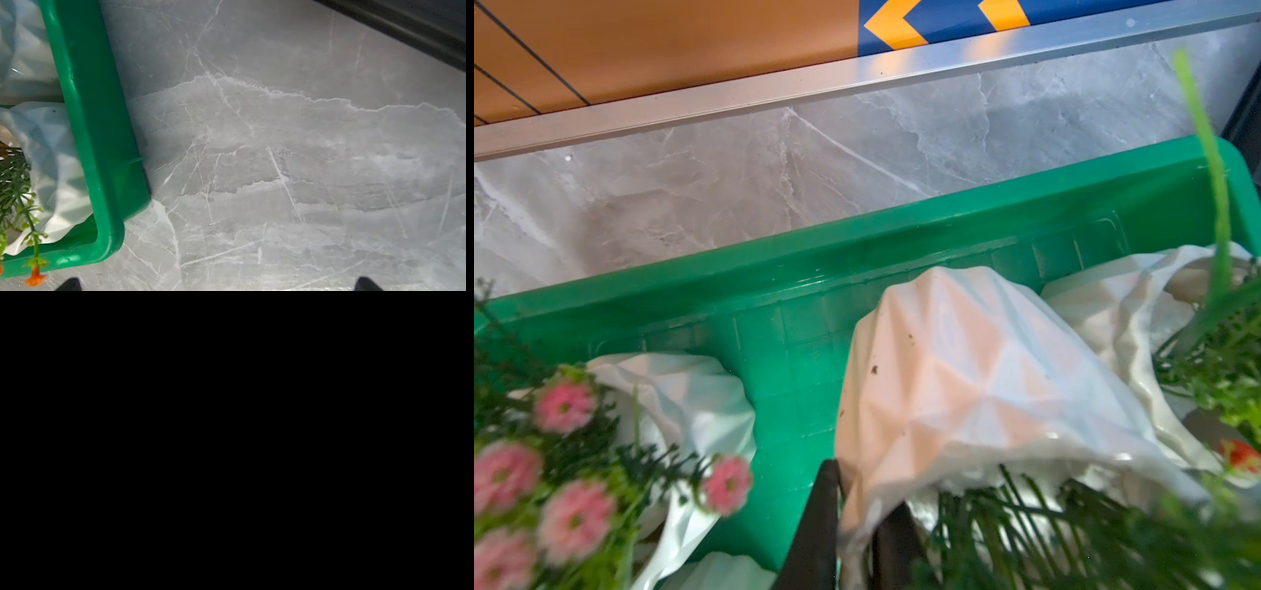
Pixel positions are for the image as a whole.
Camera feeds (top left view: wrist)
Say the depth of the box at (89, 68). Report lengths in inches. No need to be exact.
7
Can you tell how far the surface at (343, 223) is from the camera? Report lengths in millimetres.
176
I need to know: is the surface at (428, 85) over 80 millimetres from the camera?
yep
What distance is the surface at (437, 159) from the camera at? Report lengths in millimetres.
158
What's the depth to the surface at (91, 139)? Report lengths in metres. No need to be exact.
0.16
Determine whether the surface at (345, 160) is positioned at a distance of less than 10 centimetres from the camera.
nope
